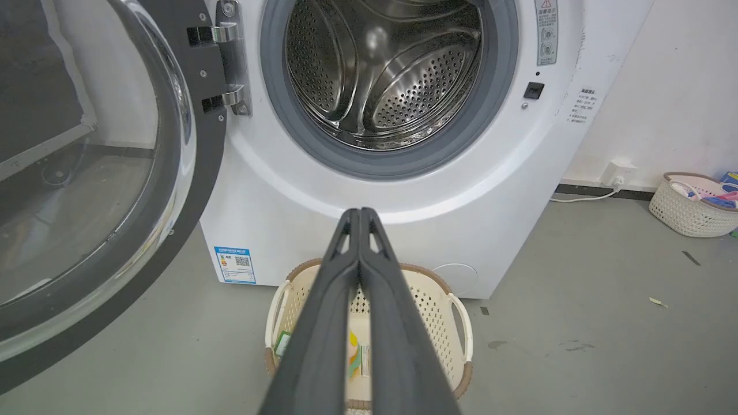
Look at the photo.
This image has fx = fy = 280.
From where the picture was taken, point (523, 174) is about 436 millimeters away.
The camera sees point (490, 193) at a depth of 458 millimeters.
In this image, the depth of point (285, 219) is roughly 494 millimeters.
The range from the camera to point (514, 327) is 615 millimeters.
Point (71, 374) and point (484, 43) differ in depth, and the closer of them is point (484, 43).
